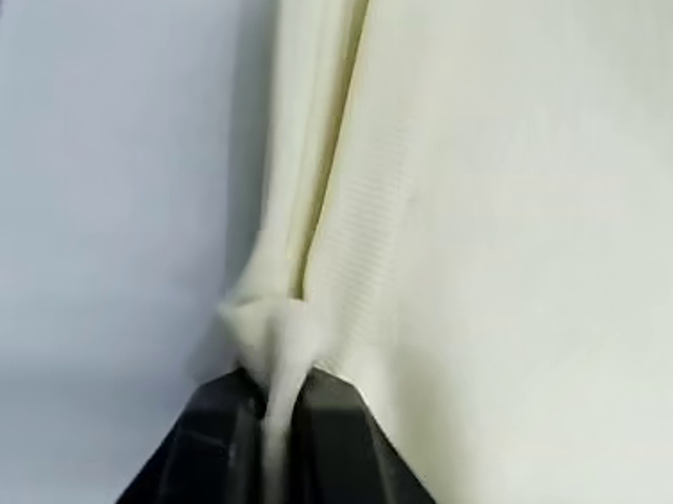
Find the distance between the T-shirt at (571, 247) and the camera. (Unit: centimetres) about 11.2 cm
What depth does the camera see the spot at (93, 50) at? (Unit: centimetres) about 9.7 cm
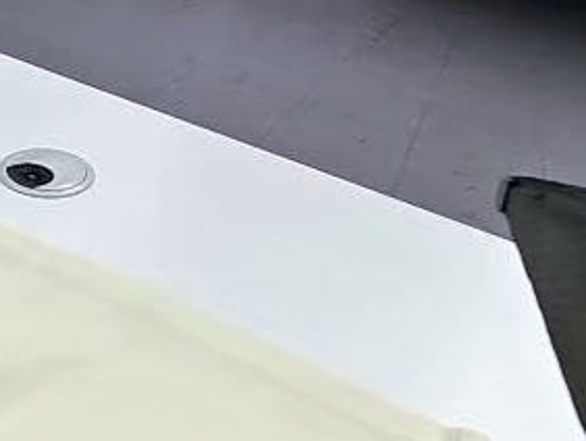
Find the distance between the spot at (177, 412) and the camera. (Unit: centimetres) about 25.7 cm
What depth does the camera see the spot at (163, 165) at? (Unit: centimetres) about 42.7 cm
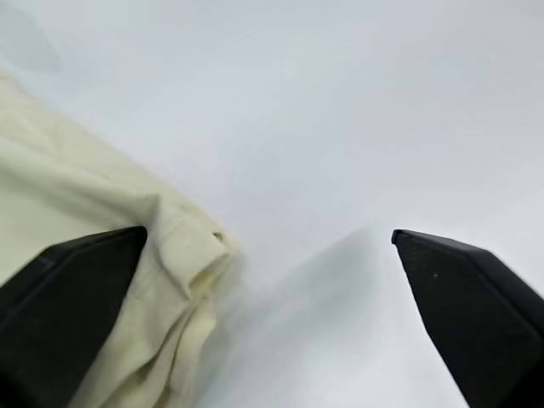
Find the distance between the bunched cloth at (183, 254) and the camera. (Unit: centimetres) about 8.5 cm
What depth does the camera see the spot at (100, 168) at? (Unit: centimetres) about 9.4 cm
